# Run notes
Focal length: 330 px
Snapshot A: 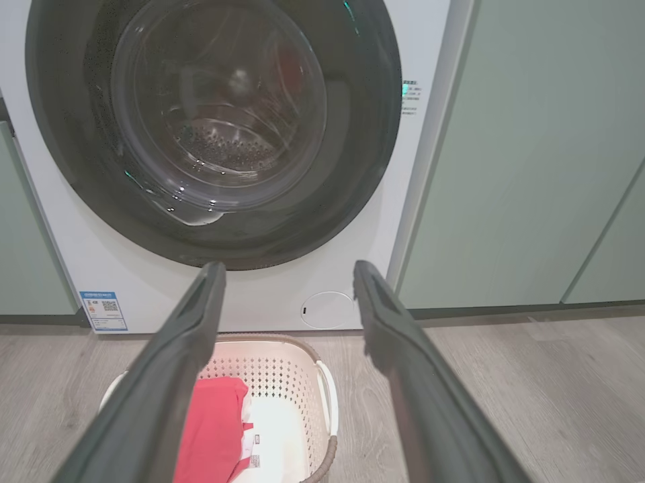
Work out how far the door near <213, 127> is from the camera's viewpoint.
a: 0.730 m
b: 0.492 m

b

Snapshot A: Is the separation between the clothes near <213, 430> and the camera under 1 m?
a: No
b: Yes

b

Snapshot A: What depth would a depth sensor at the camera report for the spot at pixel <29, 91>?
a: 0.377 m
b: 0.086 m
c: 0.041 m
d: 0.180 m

a

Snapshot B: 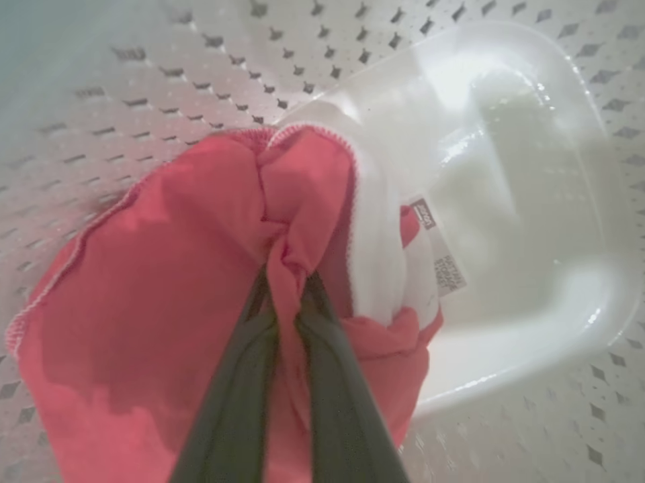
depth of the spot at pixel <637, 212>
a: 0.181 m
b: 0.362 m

a

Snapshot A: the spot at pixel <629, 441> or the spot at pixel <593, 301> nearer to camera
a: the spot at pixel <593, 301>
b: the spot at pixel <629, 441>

b

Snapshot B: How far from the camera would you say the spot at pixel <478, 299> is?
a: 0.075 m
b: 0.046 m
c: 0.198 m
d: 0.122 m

c

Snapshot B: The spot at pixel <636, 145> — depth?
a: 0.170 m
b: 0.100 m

a

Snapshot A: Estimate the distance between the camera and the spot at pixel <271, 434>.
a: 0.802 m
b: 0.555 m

b

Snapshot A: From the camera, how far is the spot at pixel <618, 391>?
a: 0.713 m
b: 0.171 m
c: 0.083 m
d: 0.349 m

a

